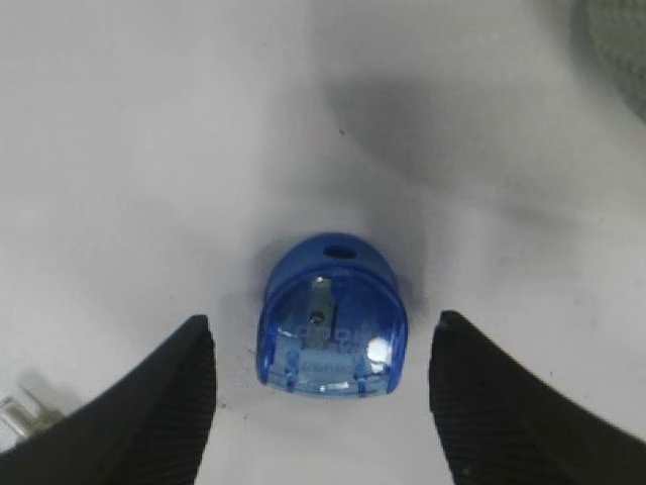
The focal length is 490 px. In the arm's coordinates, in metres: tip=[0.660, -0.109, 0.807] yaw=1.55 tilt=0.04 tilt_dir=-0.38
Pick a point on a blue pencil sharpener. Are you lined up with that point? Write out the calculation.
Blue pencil sharpener: at (333, 328)
Spot straight below the gripper: (320, 327)
Gap right in the image ≈ 0.003 m
Gap up in the image ≈ 0.001 m
Image right, in the arm's axes = (cos(yaw), sin(yaw)) = (cos(1.55), sin(1.55)) = (0.021, 1.000)
Image up, in the arm's axes = (-sin(yaw), cos(yaw)) = (-1.000, 0.021)
Move = gap right * image right + gap up * image up = 0.003 * (0.021, 1.000) + 0.001 * (-1.000, 0.021) = (-0.001, 0.003) m
Goal = tip + move = (0.660, -0.109) + (-0.001, 0.003) = (0.659, -0.106) m
Distance to move = sqrt((-0.001)^2 + 0.003^2) = 0.003 m
Lined up (within 0.02 m)? 0.003 < 0.02, so yes
